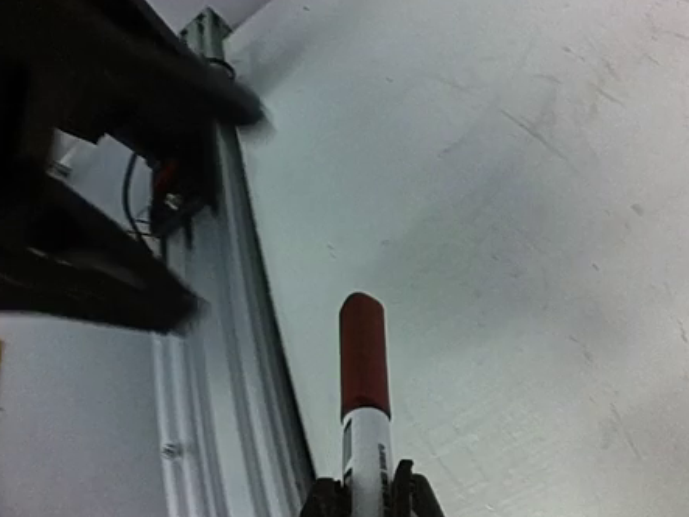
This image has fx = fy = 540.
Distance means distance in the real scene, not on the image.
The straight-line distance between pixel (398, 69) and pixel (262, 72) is 169mm.
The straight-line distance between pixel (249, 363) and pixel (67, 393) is 252mm.
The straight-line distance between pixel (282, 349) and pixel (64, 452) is 259mm.
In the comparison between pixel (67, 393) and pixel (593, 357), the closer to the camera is pixel (593, 357).
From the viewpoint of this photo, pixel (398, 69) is 358mm away.
